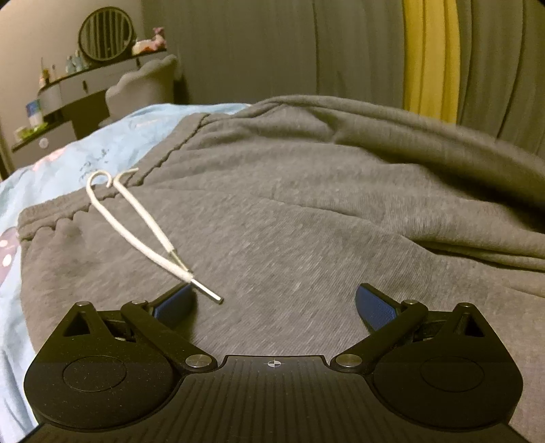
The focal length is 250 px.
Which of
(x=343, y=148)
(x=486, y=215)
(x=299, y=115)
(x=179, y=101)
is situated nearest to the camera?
(x=486, y=215)

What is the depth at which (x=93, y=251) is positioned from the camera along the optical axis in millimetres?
159

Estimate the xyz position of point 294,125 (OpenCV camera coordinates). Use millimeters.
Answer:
(24, -128, 304)

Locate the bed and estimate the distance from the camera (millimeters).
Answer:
(68,164), 337 millimeters

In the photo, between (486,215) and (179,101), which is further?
(179,101)

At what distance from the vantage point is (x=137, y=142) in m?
0.343

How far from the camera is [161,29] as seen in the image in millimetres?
1237

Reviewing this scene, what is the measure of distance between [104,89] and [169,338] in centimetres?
160.3

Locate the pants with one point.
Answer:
(290, 211)

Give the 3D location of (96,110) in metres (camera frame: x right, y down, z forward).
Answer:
(-1.011, -0.664, 1.071)

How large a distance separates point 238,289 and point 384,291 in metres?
0.081

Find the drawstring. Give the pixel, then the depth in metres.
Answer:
(143,225), 0.176 metres

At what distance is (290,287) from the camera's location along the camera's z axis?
0.444 ft

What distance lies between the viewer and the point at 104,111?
1119 millimetres

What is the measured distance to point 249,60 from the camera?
110.0 centimetres

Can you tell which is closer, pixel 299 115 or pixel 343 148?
pixel 343 148

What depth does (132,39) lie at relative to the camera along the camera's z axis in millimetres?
1344

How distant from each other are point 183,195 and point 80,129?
1391 millimetres

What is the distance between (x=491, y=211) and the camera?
170mm

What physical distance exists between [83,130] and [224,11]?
0.999 metres
